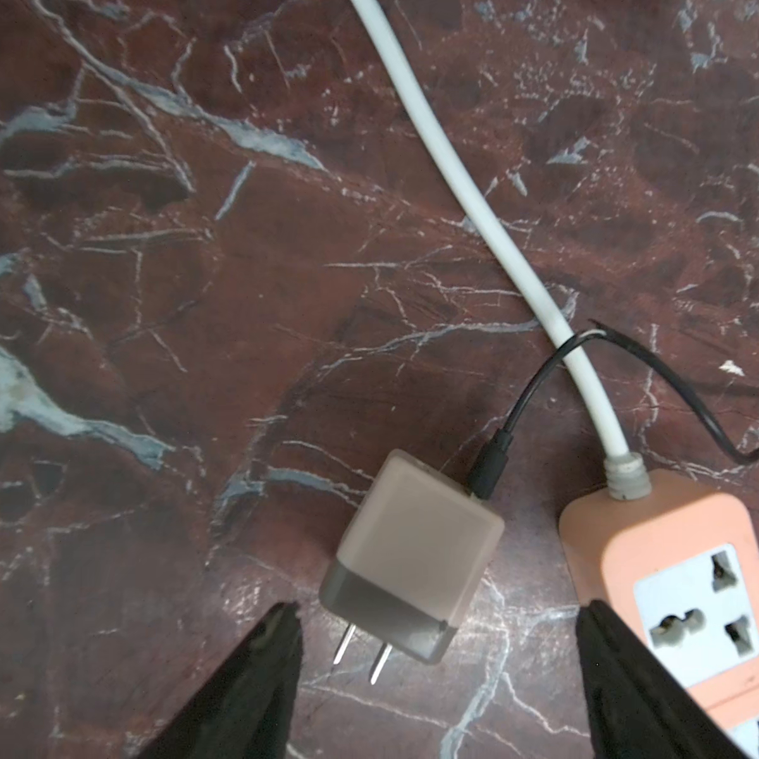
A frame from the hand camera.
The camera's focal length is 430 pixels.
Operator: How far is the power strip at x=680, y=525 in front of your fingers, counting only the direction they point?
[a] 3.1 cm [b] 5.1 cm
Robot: [a]
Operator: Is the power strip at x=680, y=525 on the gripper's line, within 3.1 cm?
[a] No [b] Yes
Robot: [a]
